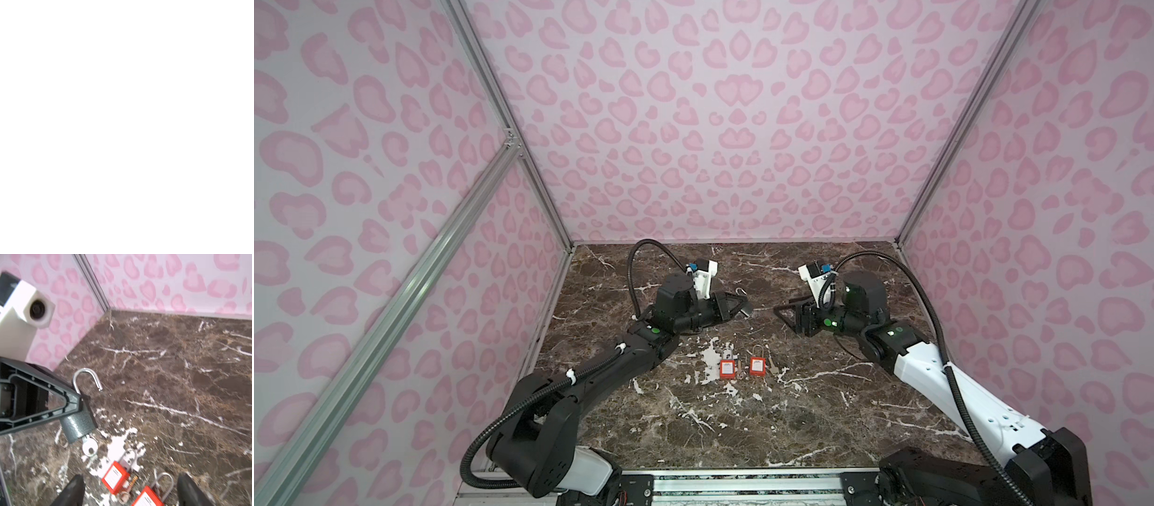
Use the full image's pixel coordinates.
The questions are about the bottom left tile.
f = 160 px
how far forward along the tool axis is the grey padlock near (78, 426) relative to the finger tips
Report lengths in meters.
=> 0.056 m.
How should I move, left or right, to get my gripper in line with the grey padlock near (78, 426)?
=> Left.
